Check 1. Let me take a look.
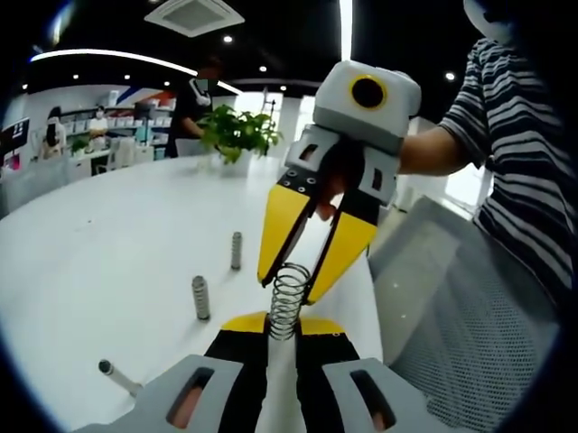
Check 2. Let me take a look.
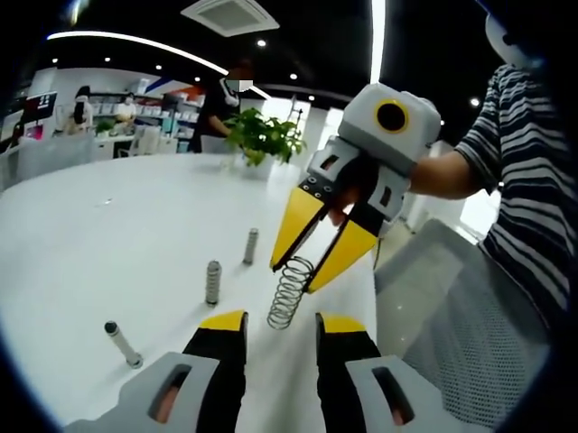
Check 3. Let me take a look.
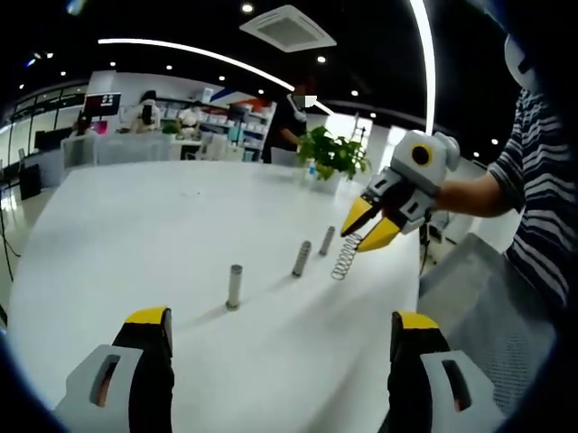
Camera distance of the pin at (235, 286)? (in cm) The camera is 18.4 centimetres from the pin at (235, 286).
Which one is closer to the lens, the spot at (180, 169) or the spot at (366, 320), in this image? I'd say the spot at (366, 320).
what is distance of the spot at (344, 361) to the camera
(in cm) The spot at (344, 361) sits about 15.7 centimetres away.
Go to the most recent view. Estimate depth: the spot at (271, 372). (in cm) Depth: 13.6 centimetres.
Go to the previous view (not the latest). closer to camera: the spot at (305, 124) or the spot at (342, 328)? It's the spot at (342, 328).
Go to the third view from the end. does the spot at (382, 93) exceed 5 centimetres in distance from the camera yes
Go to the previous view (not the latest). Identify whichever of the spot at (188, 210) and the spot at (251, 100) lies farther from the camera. The spot at (251, 100).
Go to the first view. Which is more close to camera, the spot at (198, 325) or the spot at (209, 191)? The spot at (198, 325), by the look of it.
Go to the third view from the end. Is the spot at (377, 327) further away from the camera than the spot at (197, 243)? no
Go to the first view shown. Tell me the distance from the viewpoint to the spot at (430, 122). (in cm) I'd say 311.0 centimetres.
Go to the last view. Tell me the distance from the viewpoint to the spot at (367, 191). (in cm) That's 20.6 centimetres.
